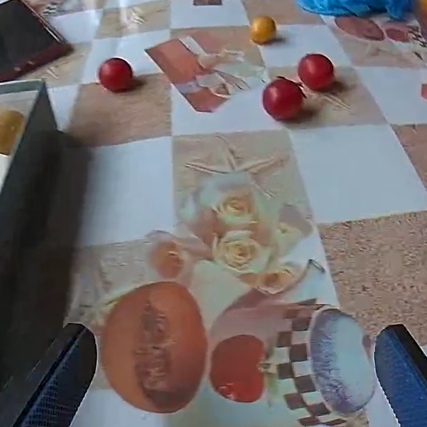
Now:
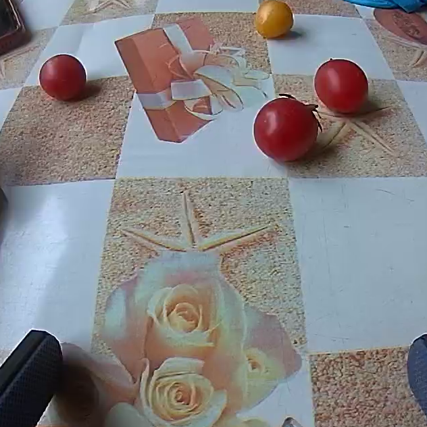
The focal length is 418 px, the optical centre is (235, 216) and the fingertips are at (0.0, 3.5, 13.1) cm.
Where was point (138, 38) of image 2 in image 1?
[163, 47]
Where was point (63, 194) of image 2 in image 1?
[134, 148]
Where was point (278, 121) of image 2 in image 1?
[278, 93]
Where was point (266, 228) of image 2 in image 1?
[278, 157]
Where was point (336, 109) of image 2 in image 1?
[313, 87]
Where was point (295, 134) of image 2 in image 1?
[290, 101]
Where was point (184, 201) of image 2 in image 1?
[221, 145]
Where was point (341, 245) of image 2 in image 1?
[327, 165]
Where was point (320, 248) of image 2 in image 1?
[314, 167]
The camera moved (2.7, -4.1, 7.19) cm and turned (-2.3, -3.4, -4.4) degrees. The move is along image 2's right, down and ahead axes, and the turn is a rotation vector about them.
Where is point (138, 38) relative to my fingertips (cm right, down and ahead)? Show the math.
Match in image 1: (163, 47)
Lens distortion: noticeable, but triangulation still works here
Corrected for the turn = (163, 47) rotated by (2.3, 3.4, 4.4) degrees = (201, 24)
Shift in x = 201 − 138 = 63 px
Pixels from centre = 201 − 235 = -34 px
Depth = (focal length × move right − pixels from centre × move ahead) / shift = (418 × 2.7 − (-34) × 7.19) / 63 = (1128.6 − (-244.46)) / 63 = 1373.06 / 63 = 21.8 cm
Right of the camera ≈ -5.5 cm
Down from the camera ≈ -10.1 cm
From the fingertips = (right, down, depth) − fingertips = (-5.5, -10.1, 21.8) − (0.0, 3.5, 13.1) = (-5.5, -13.6, 8.7) cm
Is that point where the fingertips would close? no
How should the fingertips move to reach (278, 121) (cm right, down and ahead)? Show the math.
Match in image 1: (278, 93)
Lens distortion: too large to triangulate
Depth ≈ 14.5 cm
Right of the camera = (x − centre x) × depth / focal length = (278 − 235) × 14.5 / 418 = 1.5 cm
Down from the camera = (y − centre y) × depth / focal length = (121 − 216) × 14.5 / 418 = -3.3 cm
From the fingertips = (right, down, depth) − fingertips = (1.5, -3.3, 14.5) − (0.0, 3.5, 13.1) = (1.5, -6.8, 1.4) cm
Is that point where the fingertips would close? no
